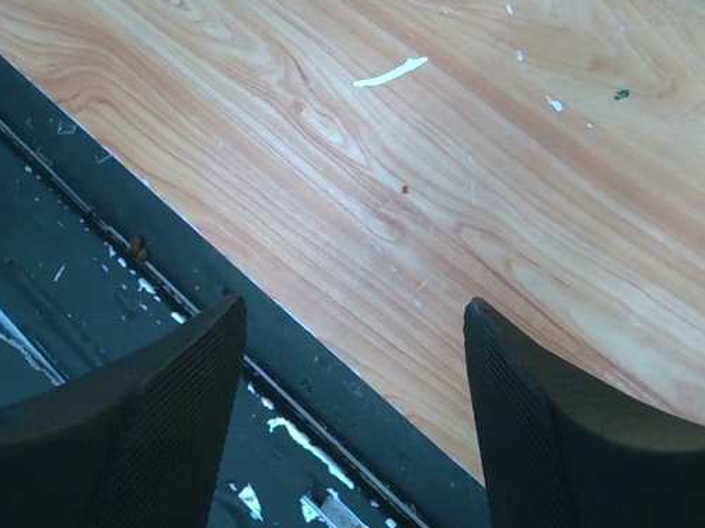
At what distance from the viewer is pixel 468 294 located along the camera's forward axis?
0.24 metres

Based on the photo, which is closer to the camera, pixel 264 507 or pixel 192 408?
pixel 192 408

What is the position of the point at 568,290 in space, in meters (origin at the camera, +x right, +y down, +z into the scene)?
(0.083, 0.010, 0.230)

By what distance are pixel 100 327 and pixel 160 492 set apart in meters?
0.22

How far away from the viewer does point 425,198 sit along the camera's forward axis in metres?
0.25

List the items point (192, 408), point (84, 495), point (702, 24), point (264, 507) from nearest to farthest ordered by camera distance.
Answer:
1. point (84, 495)
2. point (192, 408)
3. point (702, 24)
4. point (264, 507)

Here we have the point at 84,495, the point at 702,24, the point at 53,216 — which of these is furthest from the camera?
the point at 53,216

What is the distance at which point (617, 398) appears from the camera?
86 mm

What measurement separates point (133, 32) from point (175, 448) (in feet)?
0.86

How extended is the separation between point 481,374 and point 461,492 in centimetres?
13.9

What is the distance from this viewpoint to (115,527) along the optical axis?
0.258ft

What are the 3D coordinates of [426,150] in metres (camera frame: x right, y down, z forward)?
(0.032, -0.048, 0.251)

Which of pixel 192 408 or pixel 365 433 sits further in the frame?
pixel 365 433

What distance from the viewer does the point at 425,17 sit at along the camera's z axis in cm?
25.6

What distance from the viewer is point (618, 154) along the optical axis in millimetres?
228

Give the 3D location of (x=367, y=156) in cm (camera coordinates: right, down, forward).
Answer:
(0.7, -4.7, 25.9)

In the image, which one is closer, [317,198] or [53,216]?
[317,198]

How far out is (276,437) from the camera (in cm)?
26.2

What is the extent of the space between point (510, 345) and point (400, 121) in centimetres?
16.6

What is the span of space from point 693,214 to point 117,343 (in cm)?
25.4

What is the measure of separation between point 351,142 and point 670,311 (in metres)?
0.14

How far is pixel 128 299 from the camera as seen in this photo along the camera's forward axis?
0.952ft

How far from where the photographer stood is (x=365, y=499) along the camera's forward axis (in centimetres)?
25.0
